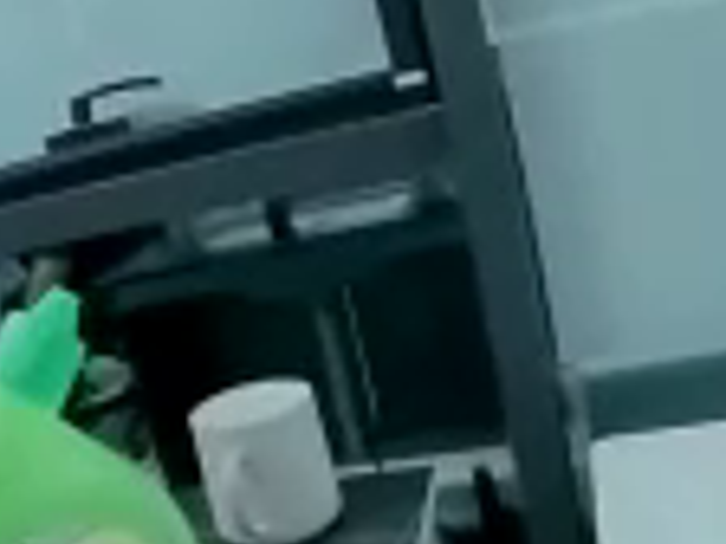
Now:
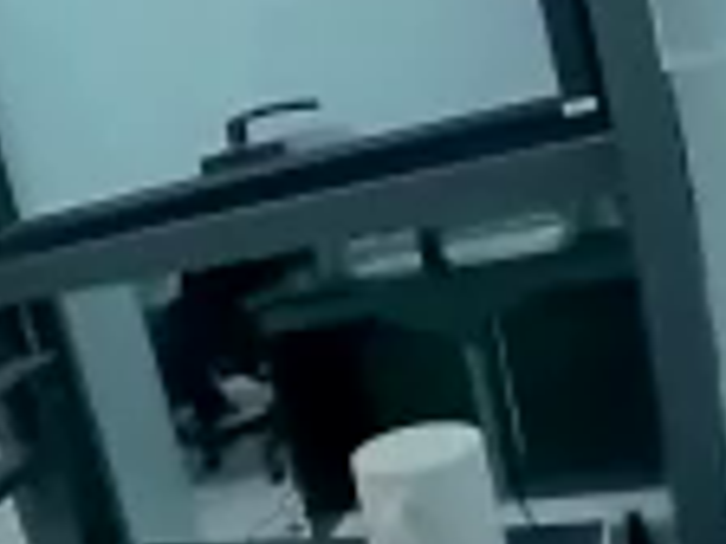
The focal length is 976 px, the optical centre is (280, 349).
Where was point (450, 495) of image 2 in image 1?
[282, 447]
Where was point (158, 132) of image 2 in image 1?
[2, 112]
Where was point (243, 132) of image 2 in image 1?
[87, 111]
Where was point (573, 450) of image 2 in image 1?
[423, 410]
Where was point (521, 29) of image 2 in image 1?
[354, 6]
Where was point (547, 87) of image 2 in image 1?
[379, 61]
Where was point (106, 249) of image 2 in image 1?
out of view
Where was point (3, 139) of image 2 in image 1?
out of view
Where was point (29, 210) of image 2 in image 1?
out of view
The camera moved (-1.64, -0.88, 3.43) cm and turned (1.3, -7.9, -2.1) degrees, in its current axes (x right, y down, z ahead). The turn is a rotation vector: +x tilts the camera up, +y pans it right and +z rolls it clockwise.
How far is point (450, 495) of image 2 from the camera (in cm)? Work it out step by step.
Match in image 1: (282, 447)
Lens distortion: small
Without the rotation = (282, 447) rotated by (-1.3, 7.9, 2.1) degrees = (414, 473)
Shift in x = 414 - 450 = -36 px
Pixels from centre = 414 - 280 = 134 px
Depth = (focal length * move right - pixels from centre * move ahead) / shift = (976 * (-1.64) - 134 * 3.43) / (-36) = (-1600.64 - 459.62) / (-36) = -2060.26 / (-36) = 57.2 cm
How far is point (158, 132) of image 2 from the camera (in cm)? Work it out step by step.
Match in image 1: (2, 112)
Lens distortion: too large to triangulate
Depth by eye ~ 125.3 cm
